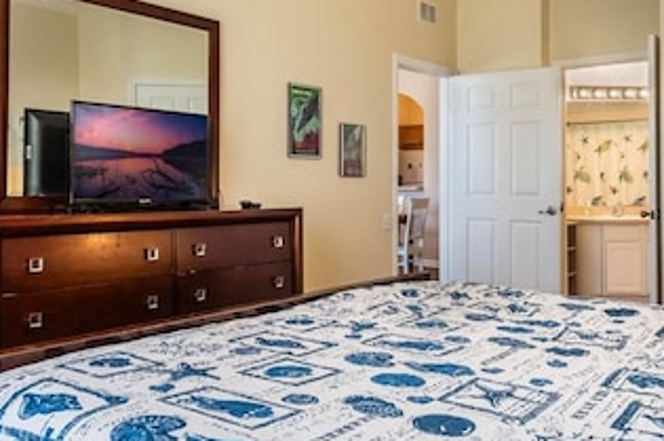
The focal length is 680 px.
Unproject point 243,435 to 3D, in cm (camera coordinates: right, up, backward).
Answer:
(-14, -32, -106)

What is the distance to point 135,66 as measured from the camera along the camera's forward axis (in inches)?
122

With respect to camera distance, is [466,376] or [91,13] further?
[91,13]

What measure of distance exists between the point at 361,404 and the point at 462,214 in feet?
14.7

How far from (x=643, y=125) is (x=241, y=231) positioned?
5.57 m

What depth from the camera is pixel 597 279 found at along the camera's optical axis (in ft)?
21.5

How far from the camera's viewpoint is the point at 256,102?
386 cm

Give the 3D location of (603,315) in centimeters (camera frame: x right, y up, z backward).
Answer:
(78, -26, -209)

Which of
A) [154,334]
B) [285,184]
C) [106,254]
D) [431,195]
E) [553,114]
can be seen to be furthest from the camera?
[431,195]

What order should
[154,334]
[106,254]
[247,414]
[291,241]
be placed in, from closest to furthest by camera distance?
[247,414]
[154,334]
[106,254]
[291,241]

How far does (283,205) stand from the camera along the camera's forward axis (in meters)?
4.09

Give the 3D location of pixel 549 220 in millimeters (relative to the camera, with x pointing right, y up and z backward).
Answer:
(1566, 25, -5141)

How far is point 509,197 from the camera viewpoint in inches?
210

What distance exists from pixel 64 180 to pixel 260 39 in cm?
158

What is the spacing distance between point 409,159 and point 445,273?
3.67 m

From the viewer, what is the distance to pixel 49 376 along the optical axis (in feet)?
4.33

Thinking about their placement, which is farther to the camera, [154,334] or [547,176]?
[547,176]

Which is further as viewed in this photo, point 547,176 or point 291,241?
point 547,176

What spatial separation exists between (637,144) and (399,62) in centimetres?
341

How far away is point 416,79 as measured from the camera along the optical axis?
8.19 m

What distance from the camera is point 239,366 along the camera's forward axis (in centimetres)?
144

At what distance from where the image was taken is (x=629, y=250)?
21.3 feet

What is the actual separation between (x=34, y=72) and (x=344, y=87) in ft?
7.56
